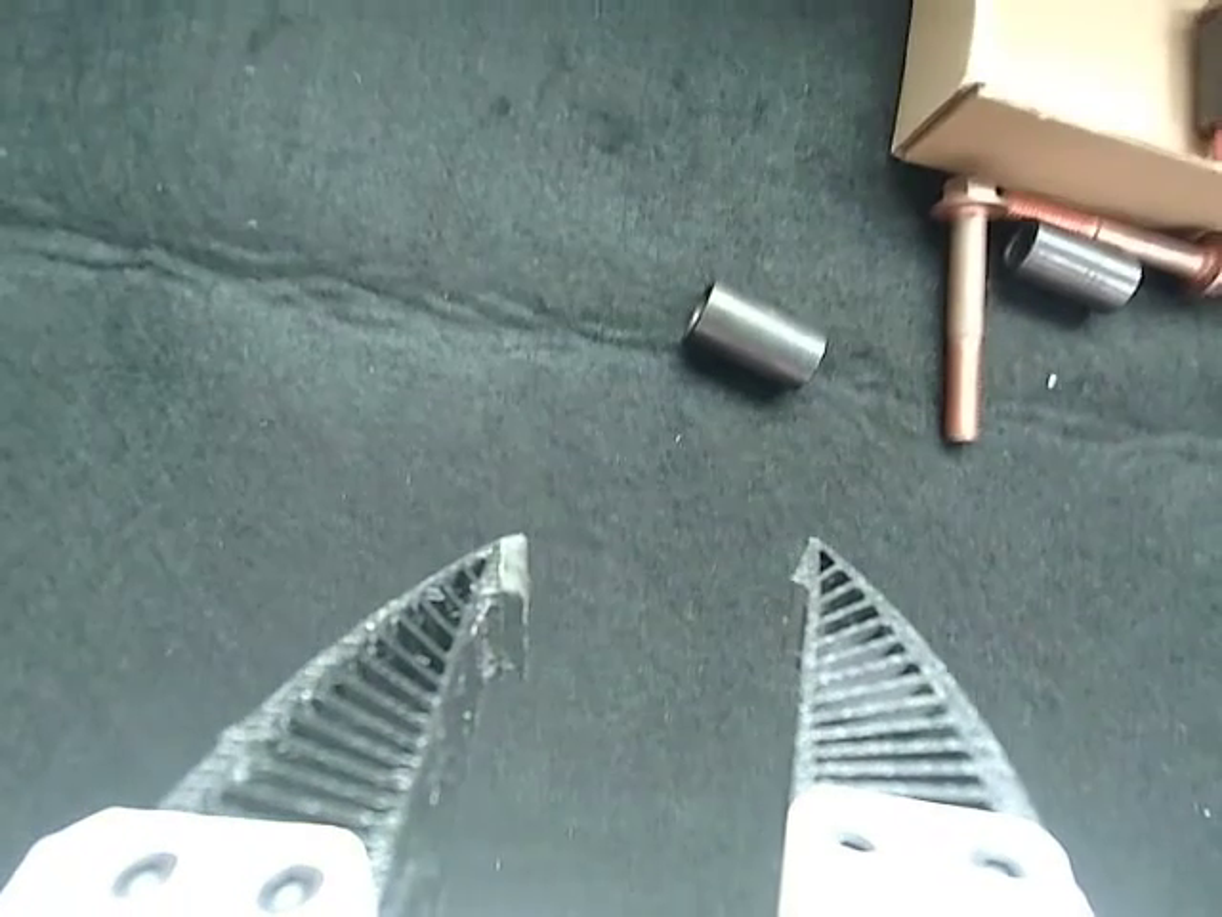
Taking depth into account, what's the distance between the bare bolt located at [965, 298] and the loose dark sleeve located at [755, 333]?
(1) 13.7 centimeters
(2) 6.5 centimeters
2
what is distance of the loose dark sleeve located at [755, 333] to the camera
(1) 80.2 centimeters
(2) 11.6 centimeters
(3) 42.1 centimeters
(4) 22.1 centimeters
4
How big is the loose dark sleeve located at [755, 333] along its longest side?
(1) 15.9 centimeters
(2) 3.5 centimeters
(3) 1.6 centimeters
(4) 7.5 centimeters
2
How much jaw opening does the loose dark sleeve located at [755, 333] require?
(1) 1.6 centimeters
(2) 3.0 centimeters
1
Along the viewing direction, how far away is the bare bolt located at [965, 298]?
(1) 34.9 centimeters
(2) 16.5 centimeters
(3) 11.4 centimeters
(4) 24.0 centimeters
4
